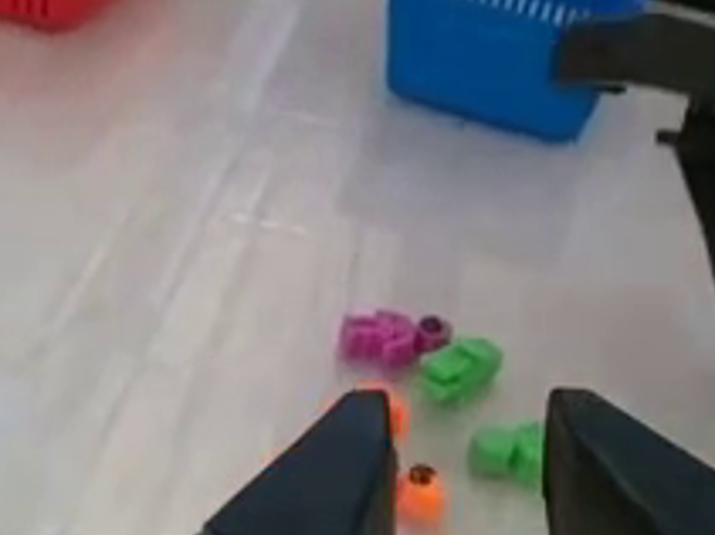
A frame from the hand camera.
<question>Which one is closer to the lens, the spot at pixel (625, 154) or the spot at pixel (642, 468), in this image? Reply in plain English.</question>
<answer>Between the spot at pixel (625, 154) and the spot at pixel (642, 468), the one closer to the camera is the spot at pixel (642, 468).</answer>
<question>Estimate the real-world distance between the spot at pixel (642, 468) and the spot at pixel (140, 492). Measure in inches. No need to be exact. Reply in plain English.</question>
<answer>The real-world distance between the spot at pixel (642, 468) and the spot at pixel (140, 492) is approximately 8 inches.</answer>
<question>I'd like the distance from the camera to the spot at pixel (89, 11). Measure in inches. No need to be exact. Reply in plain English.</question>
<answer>From the lens, the spot at pixel (89, 11) is about 20 inches away.</answer>
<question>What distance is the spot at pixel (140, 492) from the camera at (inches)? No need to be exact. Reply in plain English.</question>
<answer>In this image, the depth of the spot at pixel (140, 492) is roughly 11 inches.</answer>
